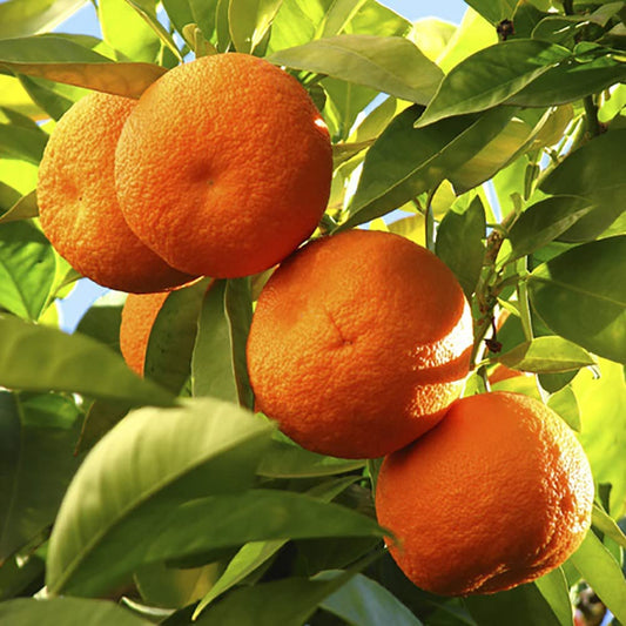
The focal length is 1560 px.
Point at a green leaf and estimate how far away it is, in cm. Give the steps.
Pixel: (150, 492)
Opposite edges: (47, 579), (247, 412)
Size in pixels = sqrt((247 - 47)**2 + (579 - 412)**2) = 261 px
Real size ~ 7.0 cm
Depth = focal length * real size / size in pixels = 1560 * 7.0 / 261 = 41.8 cm
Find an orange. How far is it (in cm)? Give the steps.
Pixel: (358, 343)
Opposite edges: (285, 432), (433, 256)
Size in pixels = sqrt((433 - 285)**2 + (432 - 256)**2) = 230 px
Real size ~ 7.6 cm
Depth = focal length * real size / size in pixels = 1560 * 7.6 / 230 = 51.5 cm
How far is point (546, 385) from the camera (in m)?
0.622
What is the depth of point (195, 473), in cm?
41.8
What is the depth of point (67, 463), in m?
0.623
